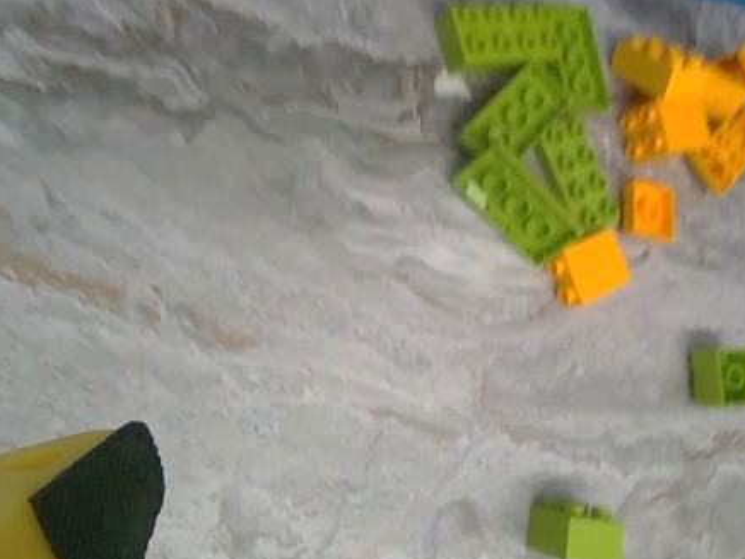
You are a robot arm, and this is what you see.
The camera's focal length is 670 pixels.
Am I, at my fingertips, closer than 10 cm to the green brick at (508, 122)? Nope
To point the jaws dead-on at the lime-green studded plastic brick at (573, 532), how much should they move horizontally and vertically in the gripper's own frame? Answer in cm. Right: 4.3 cm; down: 18.3 cm
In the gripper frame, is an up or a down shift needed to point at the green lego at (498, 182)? Down
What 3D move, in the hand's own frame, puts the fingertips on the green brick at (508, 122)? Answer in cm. Right: 1.5 cm; down: 3.3 cm; forward: 26.4 cm
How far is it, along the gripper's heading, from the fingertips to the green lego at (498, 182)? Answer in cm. Approx. 24.2 cm
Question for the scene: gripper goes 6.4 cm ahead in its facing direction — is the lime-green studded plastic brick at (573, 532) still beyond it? Yep
